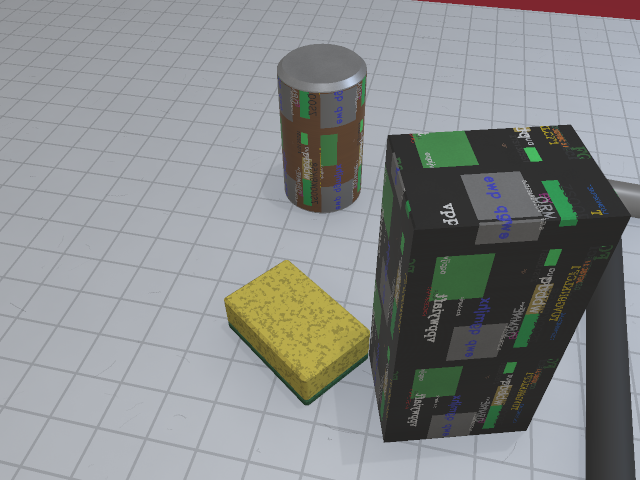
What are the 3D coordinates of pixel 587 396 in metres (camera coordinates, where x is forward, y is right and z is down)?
(0.363, 0.162, 0.095)

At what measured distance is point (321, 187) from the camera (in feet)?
1.563

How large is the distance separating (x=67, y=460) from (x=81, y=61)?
48.9 centimetres

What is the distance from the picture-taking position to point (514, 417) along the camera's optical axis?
1.145 feet

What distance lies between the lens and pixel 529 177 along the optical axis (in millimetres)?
253

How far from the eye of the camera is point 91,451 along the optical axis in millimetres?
356

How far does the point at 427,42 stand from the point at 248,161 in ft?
0.978

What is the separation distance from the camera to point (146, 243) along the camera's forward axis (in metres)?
0.479

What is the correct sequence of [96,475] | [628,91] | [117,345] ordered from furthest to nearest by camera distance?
[628,91]
[117,345]
[96,475]

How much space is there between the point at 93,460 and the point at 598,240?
0.299 m

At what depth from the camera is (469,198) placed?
24.4 centimetres

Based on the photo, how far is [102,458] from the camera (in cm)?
35.3

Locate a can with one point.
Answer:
[322,125]

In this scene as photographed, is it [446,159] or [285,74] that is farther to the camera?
[285,74]

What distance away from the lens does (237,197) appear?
1.697ft

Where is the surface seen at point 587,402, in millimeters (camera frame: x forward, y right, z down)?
(360, 161, 98)

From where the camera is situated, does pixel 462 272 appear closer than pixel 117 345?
Yes

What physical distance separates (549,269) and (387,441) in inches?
6.23
